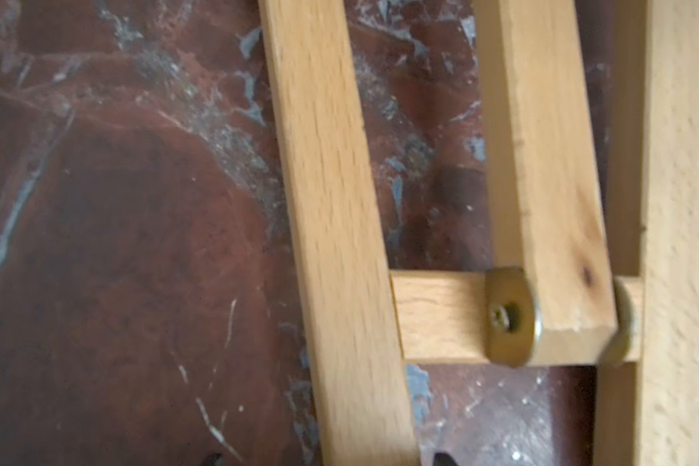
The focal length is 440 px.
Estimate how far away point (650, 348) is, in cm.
10.1
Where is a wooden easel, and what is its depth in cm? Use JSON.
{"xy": [550, 308], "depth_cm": 8.9}
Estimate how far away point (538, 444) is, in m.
0.114
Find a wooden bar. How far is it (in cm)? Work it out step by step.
Location: (372, 463)
Opposite edges: (288, 209), (374, 195)
Size in pixels = √((374 - 288)² + (209 - 195)²) = 87 px
Physical size ≈ 1.9 cm
Distance = focal length · physical size / size in pixels = 440 · 1.9 / 87 = 9.6 cm
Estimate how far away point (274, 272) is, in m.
0.113
